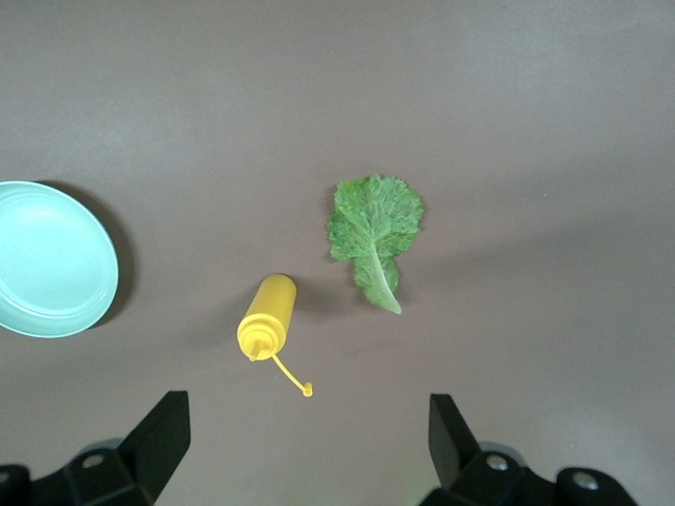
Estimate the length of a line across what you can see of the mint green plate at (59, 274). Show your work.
Physical size ≈ 18.7 cm
Edge pixels: (59, 191), (59, 336)
Size in the image = 336 − 191 = 145 px
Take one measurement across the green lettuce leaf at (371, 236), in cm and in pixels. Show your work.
Physical size ≈ 14.0 cm
Edge pixels: (360, 286), (385, 177)
Size in the image = √((385 − 360)² + (286 − 177)²) = 112 px
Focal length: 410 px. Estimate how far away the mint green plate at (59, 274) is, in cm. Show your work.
Distance from the camera = focal length × physical size ÷ size in the image = 410 × 18.7 ÷ 145 = 52.9 cm
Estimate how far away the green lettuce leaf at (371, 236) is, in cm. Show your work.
Distance from the camera = focal length × physical size ÷ size in the image = 410 × 14.0 ÷ 112 = 51.2 cm
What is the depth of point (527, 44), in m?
0.462
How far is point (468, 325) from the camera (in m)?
0.555
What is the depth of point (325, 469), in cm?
61.5
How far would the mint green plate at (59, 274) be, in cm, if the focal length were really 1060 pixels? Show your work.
Distance from the camera = focal length × physical size ÷ size in the image = 1060 × 18.7 ÷ 145 = 136.7 cm
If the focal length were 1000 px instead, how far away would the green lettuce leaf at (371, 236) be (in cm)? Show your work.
Distance from the camera = focal length × physical size ÷ size in the image = 1000 × 14.0 ÷ 112 = 125.0 cm
